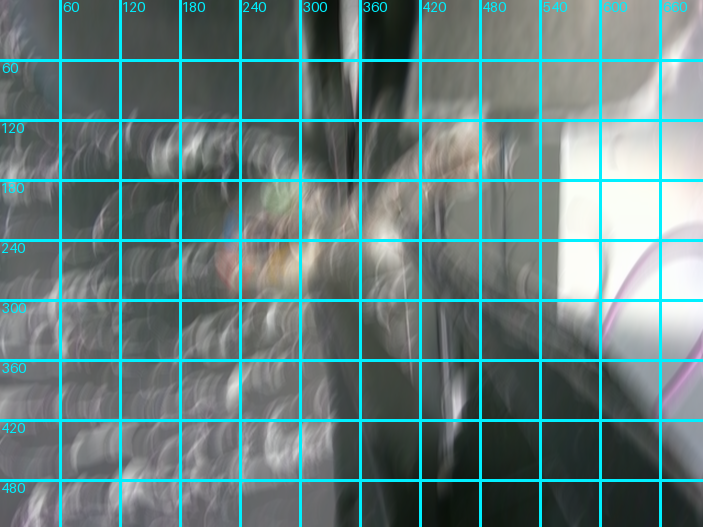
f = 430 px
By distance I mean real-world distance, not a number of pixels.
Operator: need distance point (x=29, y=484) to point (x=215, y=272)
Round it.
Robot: About 26 centimetres.
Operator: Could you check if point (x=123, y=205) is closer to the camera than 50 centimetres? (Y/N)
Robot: Y.
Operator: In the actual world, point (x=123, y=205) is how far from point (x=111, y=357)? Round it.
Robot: About 13 centimetres.
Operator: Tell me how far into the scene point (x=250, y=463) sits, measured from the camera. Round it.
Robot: About 43 centimetres.
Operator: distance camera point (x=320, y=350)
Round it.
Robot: About 41 centimetres.
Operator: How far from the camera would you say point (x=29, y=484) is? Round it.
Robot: About 38 centimetres.
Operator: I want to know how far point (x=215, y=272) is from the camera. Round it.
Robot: About 37 centimetres.
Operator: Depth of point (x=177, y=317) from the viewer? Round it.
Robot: About 37 centimetres.
